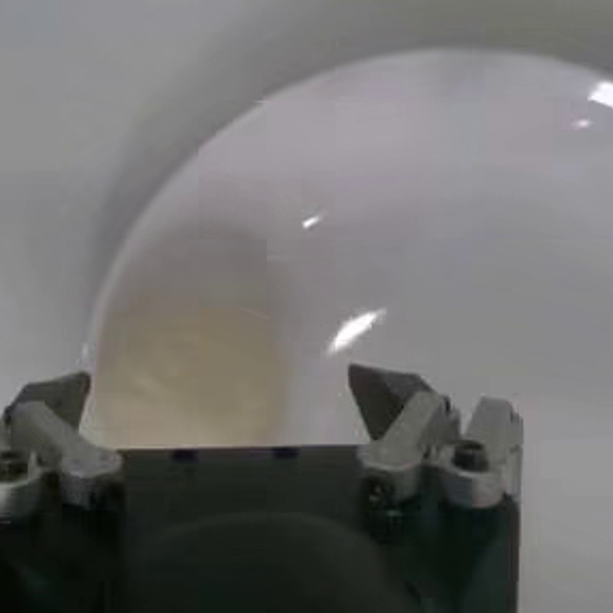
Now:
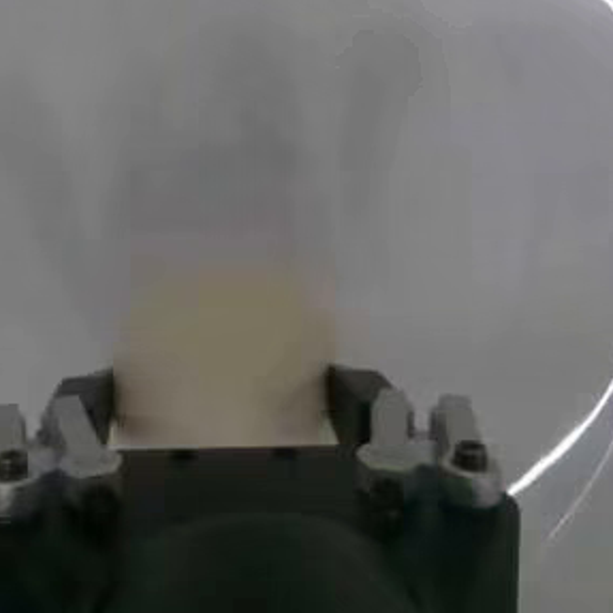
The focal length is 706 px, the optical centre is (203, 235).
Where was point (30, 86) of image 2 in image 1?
[304, 321]
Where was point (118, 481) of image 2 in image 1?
on the gripper
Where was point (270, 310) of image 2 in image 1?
hidden
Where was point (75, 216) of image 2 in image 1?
[319, 424]
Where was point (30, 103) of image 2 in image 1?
[302, 333]
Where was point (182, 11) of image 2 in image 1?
[434, 282]
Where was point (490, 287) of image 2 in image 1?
out of view
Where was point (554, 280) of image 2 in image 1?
out of view
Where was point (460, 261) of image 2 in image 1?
out of view
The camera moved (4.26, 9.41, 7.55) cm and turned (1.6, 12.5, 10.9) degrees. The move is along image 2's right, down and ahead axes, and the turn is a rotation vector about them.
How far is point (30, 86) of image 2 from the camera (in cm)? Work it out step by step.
Same point in image 1: (304, 321)
Lens distortion: small
Corrected for the turn = (304, 321) rotated by (-1.6, -12.5, -10.9) degrees = (166, 334)
Parallax in y = 334 − 86 = 248 px
Pixels from centre = 334 − 235 = 99 px
Depth = (focal length × move down − pixels from centre × move ahead) / parallax = (706 × 9.41 − 99 × 7.55) / 248 = (6643.46 − 747.45) / 248 = 5896.01 / 248 = 23.8 cm
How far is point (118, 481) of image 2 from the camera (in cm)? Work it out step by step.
Same point in image 1: it moves with the camera, so can't triangulate
Estimated depth ≈ 14.9 cm
